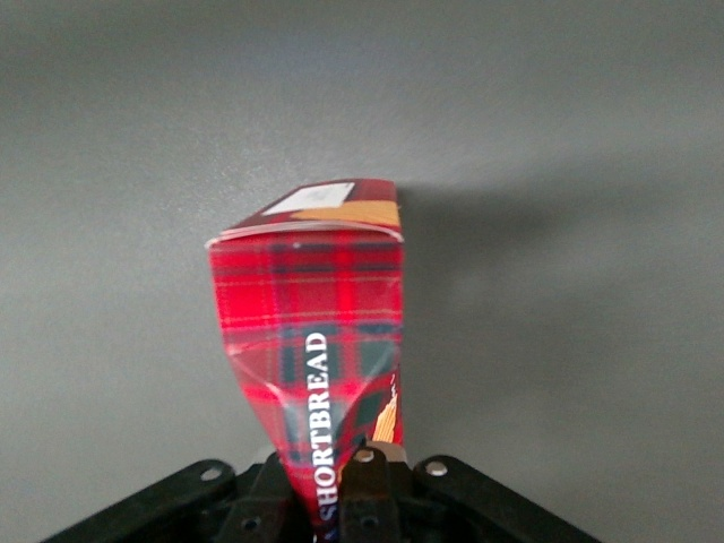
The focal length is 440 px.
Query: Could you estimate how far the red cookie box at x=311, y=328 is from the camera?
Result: 0.095 meters
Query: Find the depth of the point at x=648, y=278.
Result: 0.223 meters
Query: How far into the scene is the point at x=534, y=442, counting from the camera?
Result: 0.247 meters
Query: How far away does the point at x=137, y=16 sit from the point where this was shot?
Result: 0.220 meters
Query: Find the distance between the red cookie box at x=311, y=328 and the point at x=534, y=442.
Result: 0.203 meters
